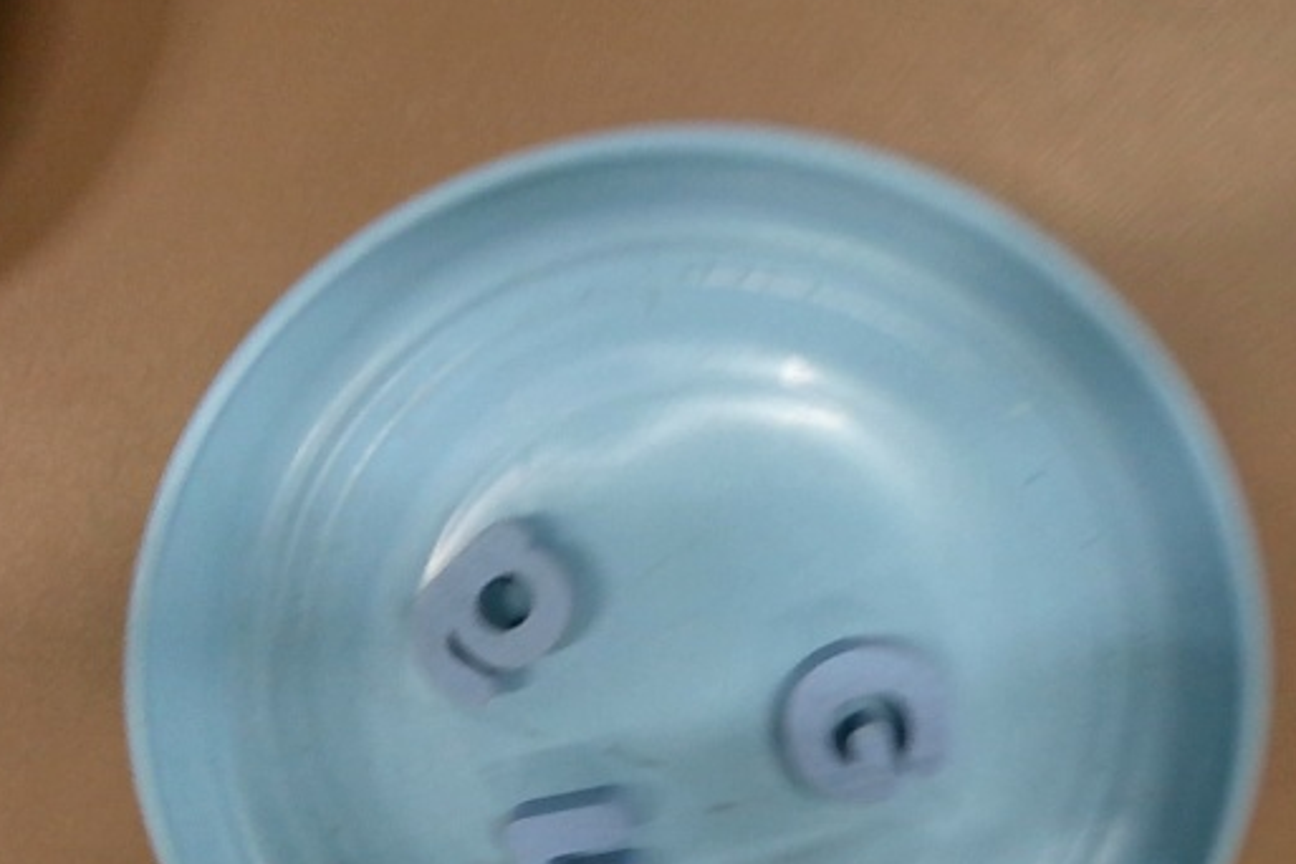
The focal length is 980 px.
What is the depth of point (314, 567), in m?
0.178
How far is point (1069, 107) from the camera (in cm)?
18.1
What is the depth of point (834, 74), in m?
0.177
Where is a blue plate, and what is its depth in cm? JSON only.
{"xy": [1153, 466], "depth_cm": 17.5}
